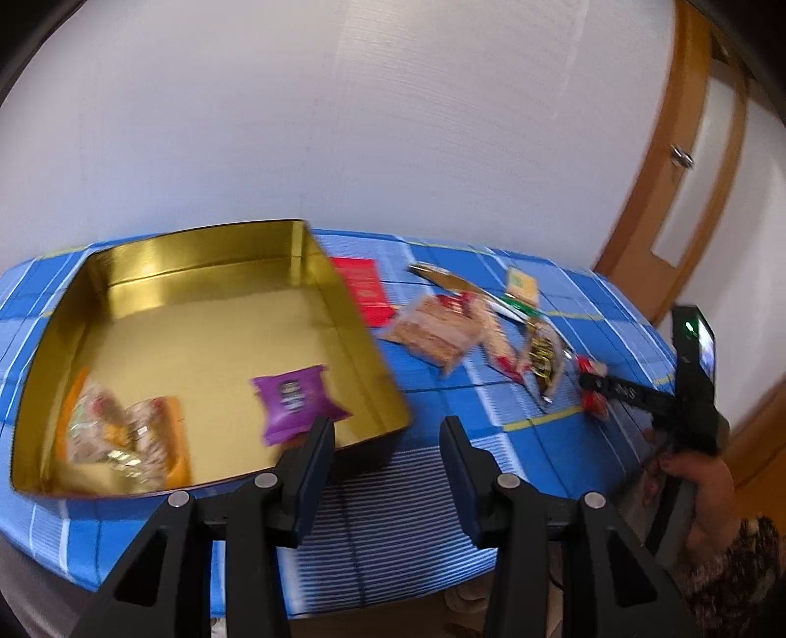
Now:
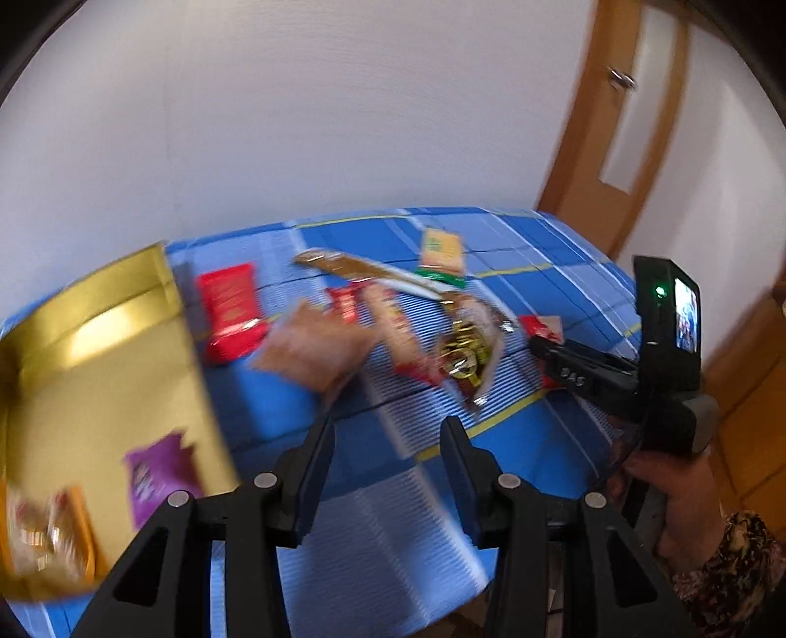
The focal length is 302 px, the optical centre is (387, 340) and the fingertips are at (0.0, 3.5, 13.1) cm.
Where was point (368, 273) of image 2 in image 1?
[469, 291]
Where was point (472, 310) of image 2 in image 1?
[549, 332]
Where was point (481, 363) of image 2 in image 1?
[553, 371]
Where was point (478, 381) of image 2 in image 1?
[550, 383]
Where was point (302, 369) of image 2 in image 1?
[429, 345]
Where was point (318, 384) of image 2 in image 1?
[442, 358]
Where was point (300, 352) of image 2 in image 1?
[429, 332]
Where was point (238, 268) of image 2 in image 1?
[364, 260]
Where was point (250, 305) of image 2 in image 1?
[378, 291]
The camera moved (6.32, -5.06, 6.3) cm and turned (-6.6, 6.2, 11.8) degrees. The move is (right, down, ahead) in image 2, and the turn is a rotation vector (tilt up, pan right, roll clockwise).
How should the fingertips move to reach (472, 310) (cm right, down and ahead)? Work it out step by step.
In image 1: (549, 332)
Lens distortion: too large to triangulate
Depth by eye ~ 24.5 cm
Right of the camera ~ 7.1 cm
Down from the camera ~ -2.5 cm
From the fingertips = (right, down, depth) - fingertips = (7.1, -2.5, 24.5) - (0.0, 3.5, 13.1) = (7.1, -6.0, 11.4) cm
Would the fingertips close on that exact spot? no
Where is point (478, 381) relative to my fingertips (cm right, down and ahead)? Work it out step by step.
In image 1: (550, 383)
Lens distortion: large, but it has little effect on this depth
Corrected for the turn = (550, 383) rotated by (6.6, -6.2, -11.8) degrees = (511, 318)
Shift in y = 318 - 381 = -63 px
Pixels from centre = 318 - 340 = -22 px
Depth = (focal length * move down - pixels from centre * move ahead) / shift = (302 * (-5.06) - (-22) * 6.3) / (-63) = (-1528.12 - (-138.6)) / (-63) = -1389.52 / (-63) = 22.1 cm
Right of the camera ~ 6.9 cm
Down from the camera ~ 3.1 cm
From the fingertips = (right, down, depth) - fingertips = (6.9, 3.1, 22.1) - (0.0, 3.5, 13.1) = (6.9, -0.4, 9.0) cm
Would the fingertips close on that exact spot? no
